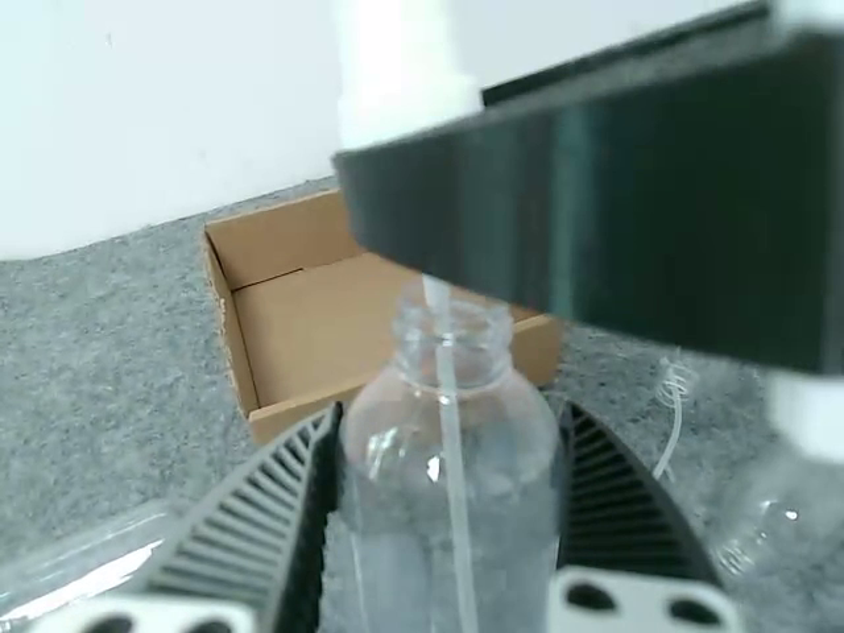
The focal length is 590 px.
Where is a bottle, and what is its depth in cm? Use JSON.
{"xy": [393, 487], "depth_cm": 10.5}
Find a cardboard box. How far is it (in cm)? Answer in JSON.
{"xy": [306, 297], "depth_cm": 47.4}
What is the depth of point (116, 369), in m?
0.425
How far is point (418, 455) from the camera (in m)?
0.104
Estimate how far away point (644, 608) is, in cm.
7.1
